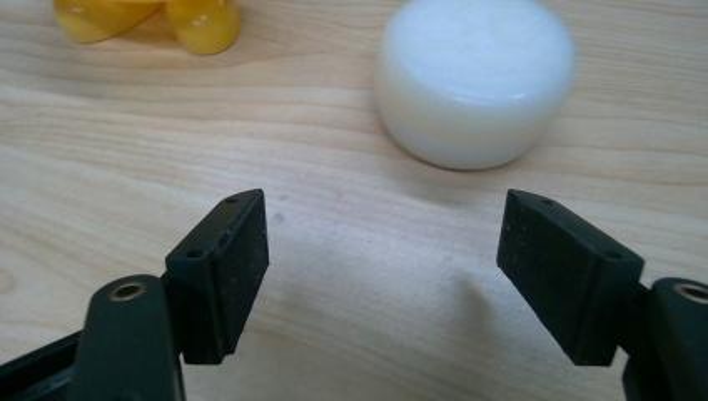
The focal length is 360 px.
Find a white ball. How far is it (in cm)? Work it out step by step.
Pixel: (475, 64)
Edges: (374, 84), (570, 84)
Size in the image = 570 − 374 = 196 px
Actual size ≈ 6.3 cm
Distance from the camera = focal length × actual size ÷ size in the image = 360 × 6.3 ÷ 196 = 11.6 cm
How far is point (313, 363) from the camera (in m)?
0.105
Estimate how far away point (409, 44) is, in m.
0.117
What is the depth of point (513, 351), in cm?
10.6
